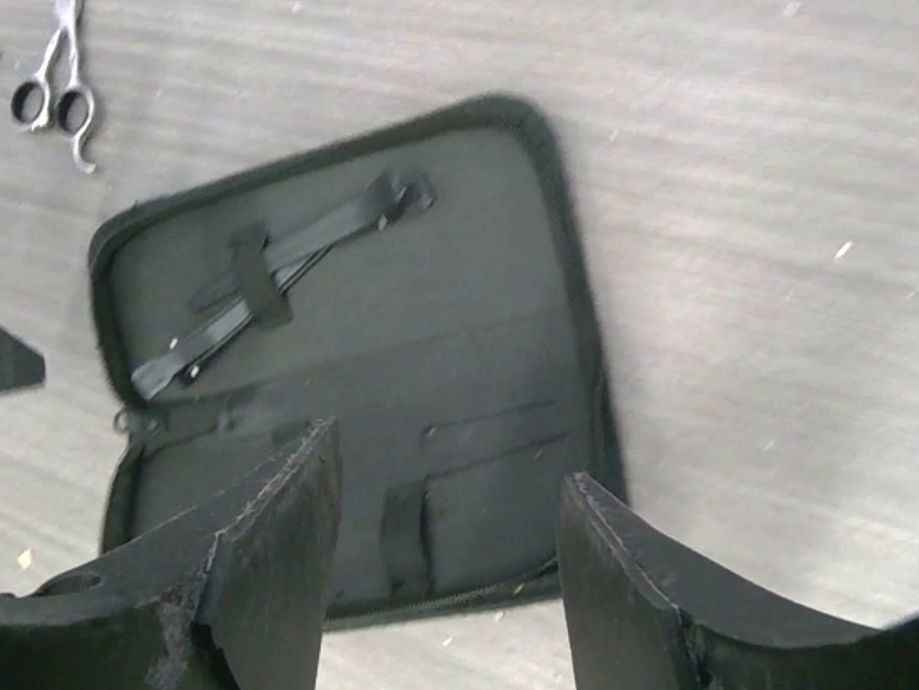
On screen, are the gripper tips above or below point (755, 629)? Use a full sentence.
In the picture, the gripper tips are above point (755, 629).
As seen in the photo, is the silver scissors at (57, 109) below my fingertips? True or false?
False.
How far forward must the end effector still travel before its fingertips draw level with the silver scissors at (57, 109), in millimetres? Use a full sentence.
Looking down the gripper's axis, the fingertips are behind the silver scissors at (57, 109) by 254 millimetres.
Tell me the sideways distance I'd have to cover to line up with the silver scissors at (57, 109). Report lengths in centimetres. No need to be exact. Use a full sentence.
The side offset from the fingertips to the silver scissors at (57, 109) works out to 19 centimetres to the left.
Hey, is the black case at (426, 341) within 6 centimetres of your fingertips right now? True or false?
false
